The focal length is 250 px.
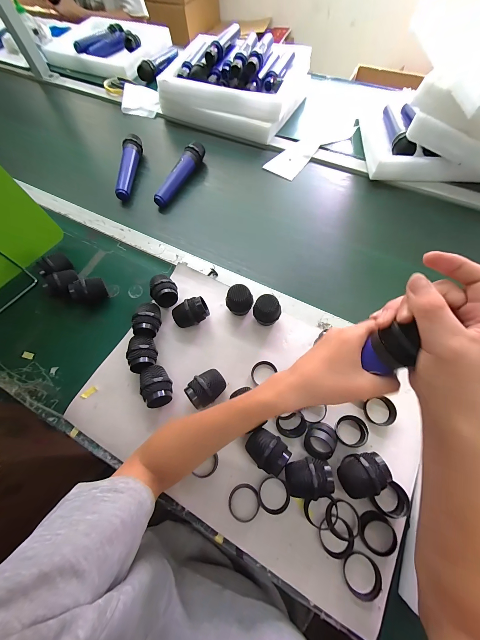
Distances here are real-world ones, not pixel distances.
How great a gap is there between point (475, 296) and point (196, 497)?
0.412m

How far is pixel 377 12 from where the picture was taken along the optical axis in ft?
5.767

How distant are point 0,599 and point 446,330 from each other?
360 mm

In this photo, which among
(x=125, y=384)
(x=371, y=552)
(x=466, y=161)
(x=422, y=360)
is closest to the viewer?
(x=422, y=360)

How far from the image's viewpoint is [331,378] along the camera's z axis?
0.242 metres

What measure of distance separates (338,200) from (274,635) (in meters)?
0.757

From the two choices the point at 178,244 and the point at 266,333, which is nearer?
the point at 266,333

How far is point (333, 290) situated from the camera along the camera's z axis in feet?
1.827

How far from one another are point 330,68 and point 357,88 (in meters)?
1.778

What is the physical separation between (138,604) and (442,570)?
292 millimetres

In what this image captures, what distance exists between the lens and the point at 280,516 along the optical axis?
345 mm

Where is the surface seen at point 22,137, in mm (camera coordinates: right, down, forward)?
(-711, -595, 814)

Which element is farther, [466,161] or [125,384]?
[466,161]

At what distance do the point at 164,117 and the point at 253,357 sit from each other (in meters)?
0.799

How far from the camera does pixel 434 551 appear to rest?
0.243 metres

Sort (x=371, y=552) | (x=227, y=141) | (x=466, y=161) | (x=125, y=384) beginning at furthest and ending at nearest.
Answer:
1. (x=227, y=141)
2. (x=466, y=161)
3. (x=125, y=384)
4. (x=371, y=552)

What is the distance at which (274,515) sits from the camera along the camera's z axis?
34.6cm

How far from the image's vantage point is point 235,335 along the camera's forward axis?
17.94 inches

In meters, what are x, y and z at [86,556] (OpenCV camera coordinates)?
(-0.126, 0.194, 0.204)

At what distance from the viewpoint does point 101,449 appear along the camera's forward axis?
0.400 meters

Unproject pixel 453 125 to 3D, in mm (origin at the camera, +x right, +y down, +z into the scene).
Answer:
(433, -393, 504)

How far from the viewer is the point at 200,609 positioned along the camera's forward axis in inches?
13.55
